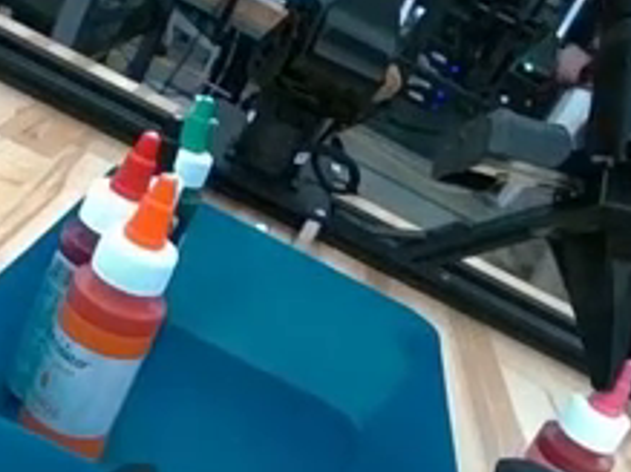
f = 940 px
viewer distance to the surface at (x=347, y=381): 504 millimeters
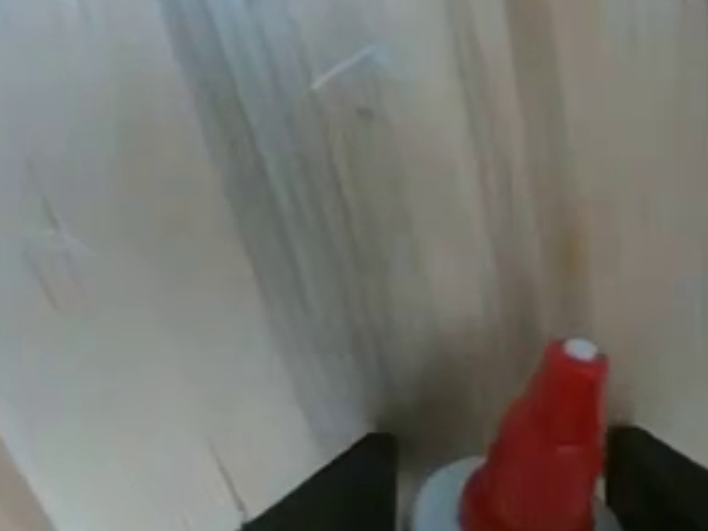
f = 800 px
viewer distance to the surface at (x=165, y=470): 115 millimeters
